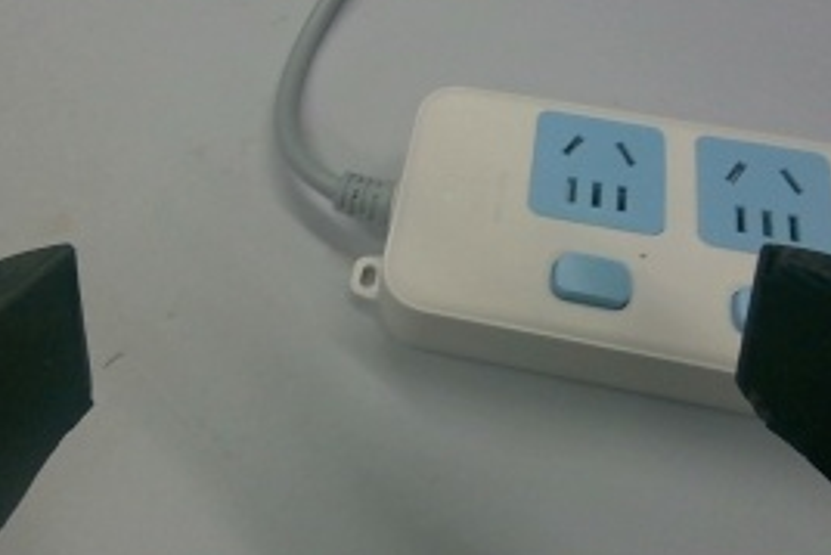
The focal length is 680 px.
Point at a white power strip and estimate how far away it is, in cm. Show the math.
Pixel: (584, 218)
Opposite edges: (666, 395), (708, 129)
Size in the image = sqrt((708 - 666)**2 + (395 - 129)**2) = 269 px
Actual size ~ 7.2 cm
Depth = focal length * actual size / size in the image = 680 * 7.2 / 269 = 18.2 cm
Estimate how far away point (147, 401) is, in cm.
18.1
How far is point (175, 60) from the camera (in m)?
0.24
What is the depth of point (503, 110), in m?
0.19
